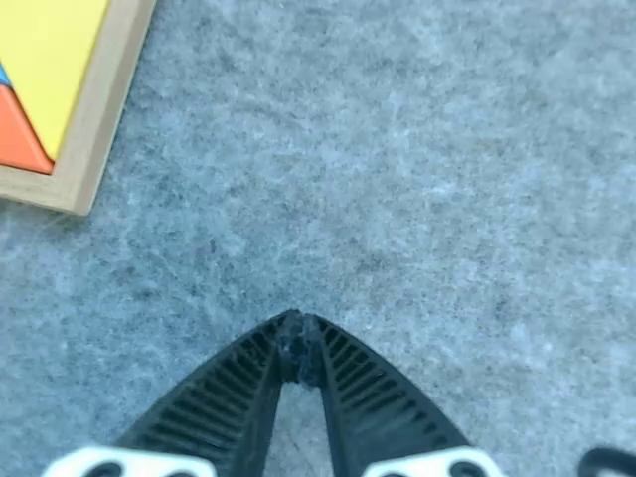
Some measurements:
The grey carpet at pixel (x=447, y=149) sits 14.2 centimetres from the camera.
The range from the camera to point (x=470, y=435) is 12.9 centimetres.
Measured from the camera, the yellow triangle at pixel (x=50, y=51) is 14.3 centimetres away.
From the viewpoint of this photo, point (x=6, y=27) is 14.5 centimetres away.
In the real scene, the yellow triangle at pixel (x=50, y=51) and the grey carpet at pixel (x=447, y=149) are separated by 13.1 centimetres, point to point.
In camera coordinates, point (x=115, y=62) has a depth of 14.3 centimetres.
A string stretched from point (x=608, y=238) to point (x=115, y=62) would measure 16.2 centimetres.
